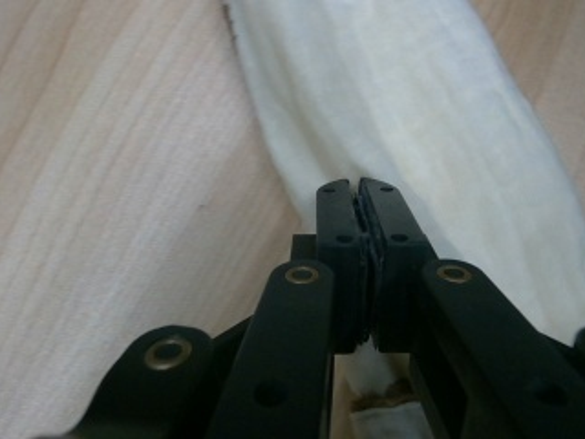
The additional distance from the camera to the surface at 223,24, beyond the surface at 395,50, is 28 millimetres.
The camera is separated from the surface at 37,280 by 115 millimetres.
The distance of the surface at 395,50 from the surface at 287,172 is about 43 millimetres.
The camera's distance to the surface at 320,255 comes out to 80 millimetres.
Taking depth into account, the surface at 527,392 and the surface at 37,280 are 120 millimetres apart.
